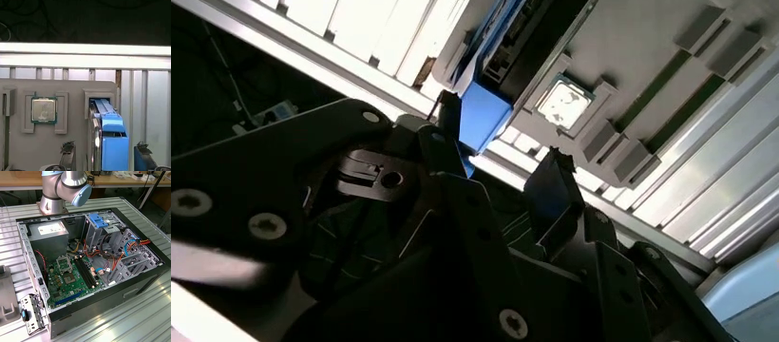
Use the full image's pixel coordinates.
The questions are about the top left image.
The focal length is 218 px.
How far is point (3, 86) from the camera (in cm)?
31.5
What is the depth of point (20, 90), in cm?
31.5
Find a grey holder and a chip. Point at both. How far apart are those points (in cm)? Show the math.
Grey holder: pixel (38, 151), depth ≈ 31.7 cm
Chip: pixel (43, 110), depth ≈ 30.6 cm
Difference in the image plane ≈ 6.4 cm
Depth difference = 31.7 - 30.6 = 1.1 cm
Total distance = sqrt(difference in the image plane^2 + depth difference^2) = sqrt(6.4^2 + 1.1^2) = 6.5 cm
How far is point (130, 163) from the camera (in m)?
0.329
